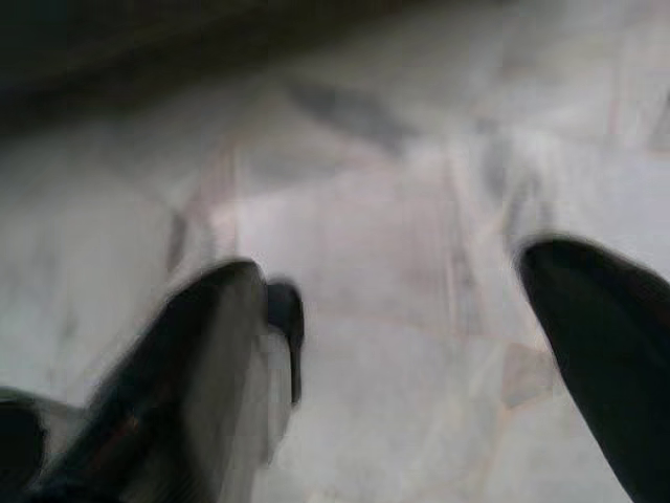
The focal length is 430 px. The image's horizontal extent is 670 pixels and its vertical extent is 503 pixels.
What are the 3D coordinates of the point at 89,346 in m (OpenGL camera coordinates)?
(-0.381, -0.158, -0.651)

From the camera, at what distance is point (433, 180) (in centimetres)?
64.2

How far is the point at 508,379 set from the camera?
62.4 cm

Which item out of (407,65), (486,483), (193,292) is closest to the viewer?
(193,292)

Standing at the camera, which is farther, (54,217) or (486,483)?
(54,217)

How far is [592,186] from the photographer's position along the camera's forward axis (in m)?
0.628

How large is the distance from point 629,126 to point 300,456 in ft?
2.292

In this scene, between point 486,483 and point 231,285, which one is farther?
point 486,483

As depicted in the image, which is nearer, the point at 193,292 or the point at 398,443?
the point at 193,292

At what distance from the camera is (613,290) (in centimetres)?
7.1

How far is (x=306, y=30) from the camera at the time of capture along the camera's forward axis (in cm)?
80.4

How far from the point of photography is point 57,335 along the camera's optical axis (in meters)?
0.669

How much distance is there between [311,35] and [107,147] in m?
0.453

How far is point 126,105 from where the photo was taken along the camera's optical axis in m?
0.845

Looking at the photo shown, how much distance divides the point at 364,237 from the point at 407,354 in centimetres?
18.6

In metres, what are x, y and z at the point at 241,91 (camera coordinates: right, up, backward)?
(-0.173, 0.279, -0.775)

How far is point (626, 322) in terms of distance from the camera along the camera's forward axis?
0.220 ft

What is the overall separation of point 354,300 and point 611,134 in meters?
0.460

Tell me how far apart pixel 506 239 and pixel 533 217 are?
0.170 ft

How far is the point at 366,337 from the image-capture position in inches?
24.95

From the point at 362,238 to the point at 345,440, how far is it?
0.303 metres

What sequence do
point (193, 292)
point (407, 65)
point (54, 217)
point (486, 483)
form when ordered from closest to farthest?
1. point (193, 292)
2. point (486, 483)
3. point (407, 65)
4. point (54, 217)

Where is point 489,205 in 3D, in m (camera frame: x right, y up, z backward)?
(0.230, 0.057, -0.635)
